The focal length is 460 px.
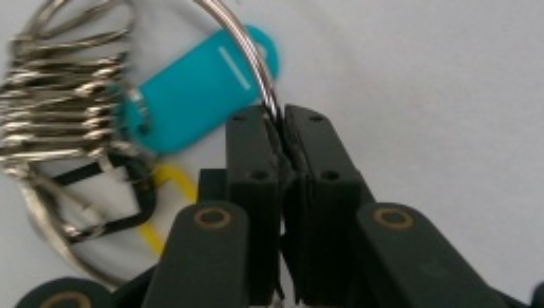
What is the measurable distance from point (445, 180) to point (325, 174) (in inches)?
2.52

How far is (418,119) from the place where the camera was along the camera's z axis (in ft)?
0.423

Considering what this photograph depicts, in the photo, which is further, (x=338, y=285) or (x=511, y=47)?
(x=511, y=47)

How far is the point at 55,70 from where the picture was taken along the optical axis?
0.123 meters

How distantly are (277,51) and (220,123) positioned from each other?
26mm

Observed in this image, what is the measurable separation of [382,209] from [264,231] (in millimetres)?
20

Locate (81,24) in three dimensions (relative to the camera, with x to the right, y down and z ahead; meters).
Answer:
(-0.055, -0.037, 0.125)

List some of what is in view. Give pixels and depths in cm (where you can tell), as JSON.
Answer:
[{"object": "key ring", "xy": [138, 106]}, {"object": "turquoise tag", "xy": [205, 89], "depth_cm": 12.6}]

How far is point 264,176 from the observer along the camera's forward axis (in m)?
0.083

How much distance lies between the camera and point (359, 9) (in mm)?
123

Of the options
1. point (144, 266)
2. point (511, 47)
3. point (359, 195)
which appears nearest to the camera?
point (359, 195)

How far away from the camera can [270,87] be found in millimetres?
123

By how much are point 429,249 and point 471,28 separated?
0.078 metres

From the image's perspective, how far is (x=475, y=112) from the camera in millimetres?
128

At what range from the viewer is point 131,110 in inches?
4.95

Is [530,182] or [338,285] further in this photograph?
[530,182]

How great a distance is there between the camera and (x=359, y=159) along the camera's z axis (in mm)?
133

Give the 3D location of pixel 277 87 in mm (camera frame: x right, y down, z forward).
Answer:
(1, -19, 128)
